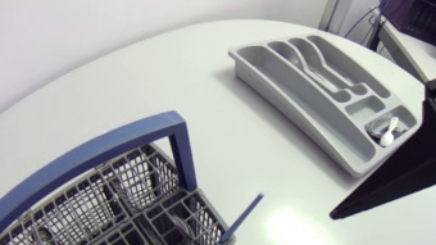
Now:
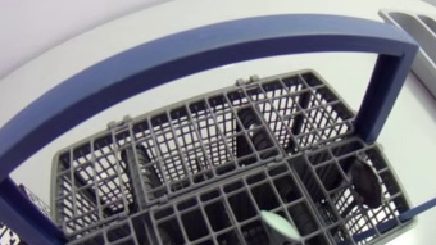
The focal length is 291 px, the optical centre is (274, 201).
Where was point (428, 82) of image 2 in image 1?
[277, 104]
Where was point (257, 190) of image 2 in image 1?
[117, 244]
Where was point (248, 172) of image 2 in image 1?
[108, 234]
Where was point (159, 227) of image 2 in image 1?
out of view
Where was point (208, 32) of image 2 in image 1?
[47, 171]
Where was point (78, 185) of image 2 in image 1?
out of view
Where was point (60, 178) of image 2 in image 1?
out of view
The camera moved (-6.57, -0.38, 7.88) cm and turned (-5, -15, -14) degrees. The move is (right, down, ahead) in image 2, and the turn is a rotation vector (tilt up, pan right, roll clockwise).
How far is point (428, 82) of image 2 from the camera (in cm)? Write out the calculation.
Same point in image 1: (277, 104)
Lens distortion: too large to triangulate
Depth ≈ 40.1 cm
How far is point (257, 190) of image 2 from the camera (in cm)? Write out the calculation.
Same point in image 1: (117, 244)
Lens distortion: too large to triangulate
Depth ≈ 17.1 cm
